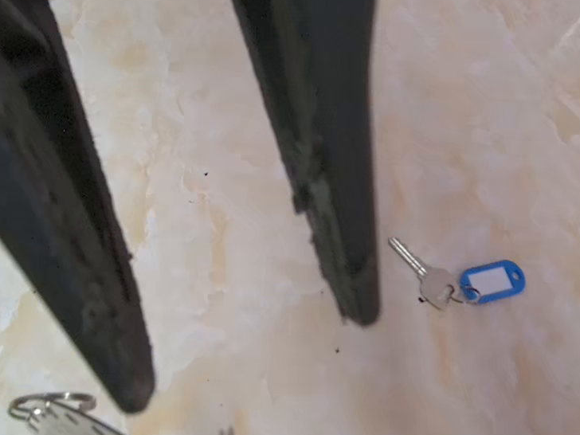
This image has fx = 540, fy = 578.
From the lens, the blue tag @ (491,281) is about 36.6 cm away.
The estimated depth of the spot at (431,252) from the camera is 36.8 cm.
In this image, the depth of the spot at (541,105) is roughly 45.8 cm.
